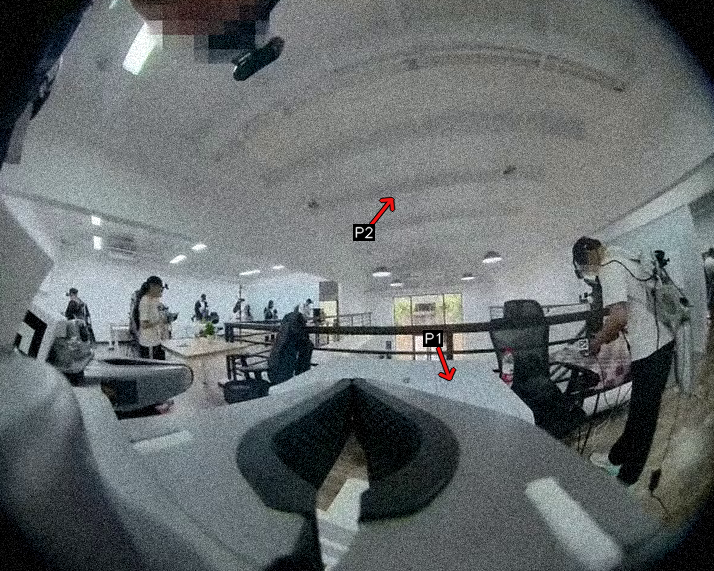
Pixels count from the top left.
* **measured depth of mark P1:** 3 feet
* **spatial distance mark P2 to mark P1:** 12 feet
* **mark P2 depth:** 12 feet
